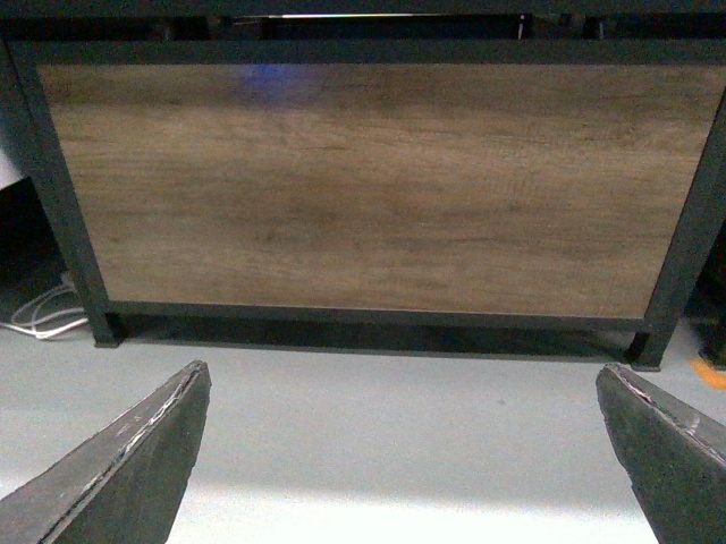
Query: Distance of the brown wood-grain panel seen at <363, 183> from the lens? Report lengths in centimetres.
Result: 67.6 cm
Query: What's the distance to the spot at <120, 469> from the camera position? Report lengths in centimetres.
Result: 6.9 cm
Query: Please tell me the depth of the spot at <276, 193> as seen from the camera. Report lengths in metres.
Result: 0.695 m
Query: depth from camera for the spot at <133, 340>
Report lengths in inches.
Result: 36.0 in
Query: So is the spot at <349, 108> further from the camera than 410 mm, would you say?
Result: Yes
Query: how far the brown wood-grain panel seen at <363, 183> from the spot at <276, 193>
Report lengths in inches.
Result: 5.4 in
